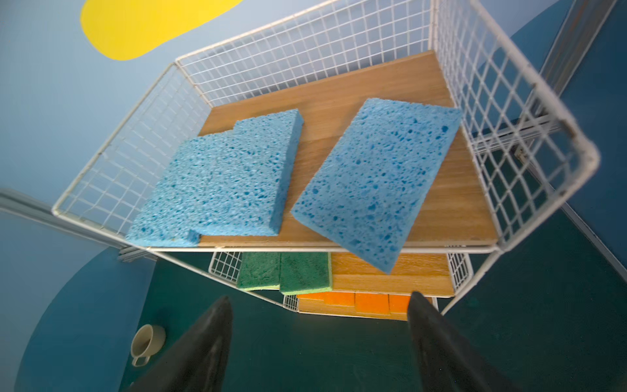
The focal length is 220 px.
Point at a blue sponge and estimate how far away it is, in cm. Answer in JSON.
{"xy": [360, 202], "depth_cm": 14.4}
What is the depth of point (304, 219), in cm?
15.1
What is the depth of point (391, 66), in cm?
23.4
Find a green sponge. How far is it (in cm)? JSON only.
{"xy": [305, 268], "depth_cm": 31.4}
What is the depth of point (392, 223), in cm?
13.0
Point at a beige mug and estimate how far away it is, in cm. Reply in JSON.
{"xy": [149, 339], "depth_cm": 61.0}
